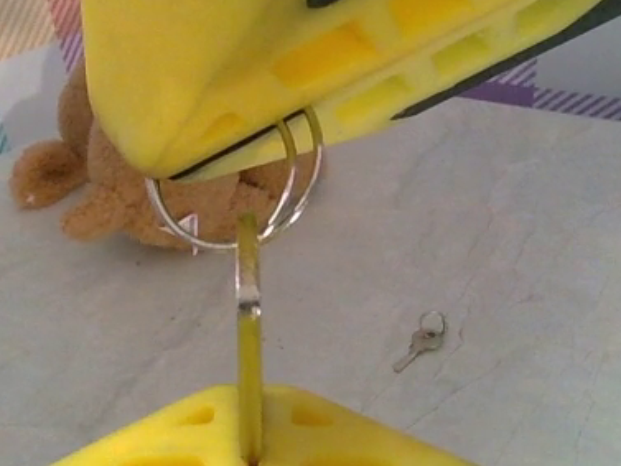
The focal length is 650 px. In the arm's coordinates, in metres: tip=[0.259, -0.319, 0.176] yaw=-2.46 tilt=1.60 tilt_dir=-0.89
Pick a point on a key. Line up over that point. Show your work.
Key: at (249, 336)
Where the gripper would land: (253, 426)
Offset right in the image ≈ 0.002 m
Offset up in the image ≈ -0.008 m, ignoring height (the point only appears above the landing spot because of the viewpoint)
Image right, in the arm's axes = (cos(yaw), sin(yaw)) = (cos(-2.46), sin(-2.46)) = (-0.777, -0.630)
Image up, in the arm's axes = (-sin(yaw), cos(yaw)) = (0.630, -0.777)
Move = offset right × image right + offset up × image up = 0.002 × (-0.777, -0.630) + (-0.008) × (0.630, -0.777) = (-0.007, 0.005) m
Target = tip + move = (0.259, -0.319) + (-0.007, 0.005) = (0.252, -0.314) m
Distance to move = √((-0.007)² + 0.005²) = 0.009 m
Lined up to begin with (within 0.02 m)? 0.009 < 0.02, so yes
